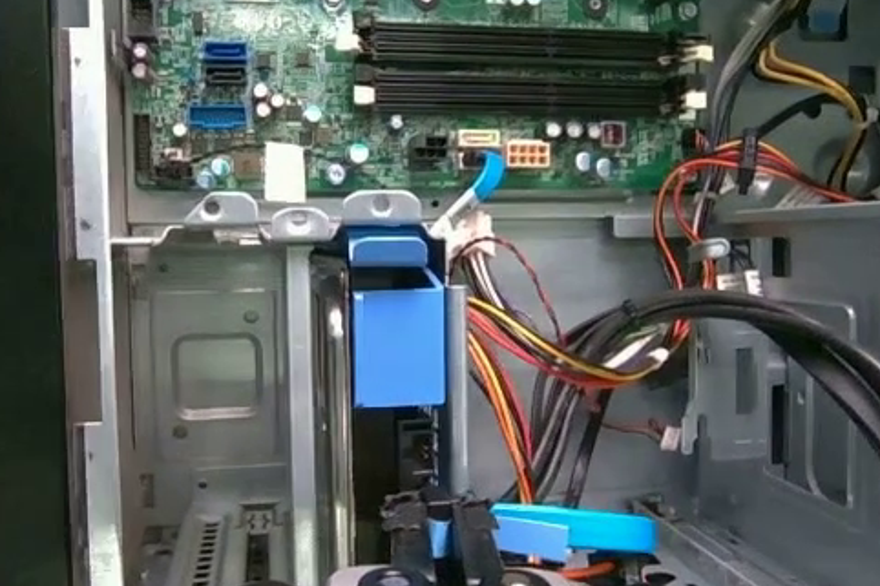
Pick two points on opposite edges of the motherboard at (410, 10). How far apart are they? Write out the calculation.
Real span ≈ 24.3 cm
Opposite edges: (126, 10), (698, 10)
Span in the image = 698 - 126 = 572 px
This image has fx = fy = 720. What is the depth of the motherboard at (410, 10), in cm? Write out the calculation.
Distance from the camera = focal length × real span / span in the image = 720 × 24.3 / 572 = 30.6 cm
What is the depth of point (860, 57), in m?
0.35
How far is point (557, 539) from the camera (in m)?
0.16
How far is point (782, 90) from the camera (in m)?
0.34
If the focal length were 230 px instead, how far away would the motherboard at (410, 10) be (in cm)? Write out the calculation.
Distance from the camera = focal length × real span / span in the image = 230 × 24.3 / 572 = 9.8 cm
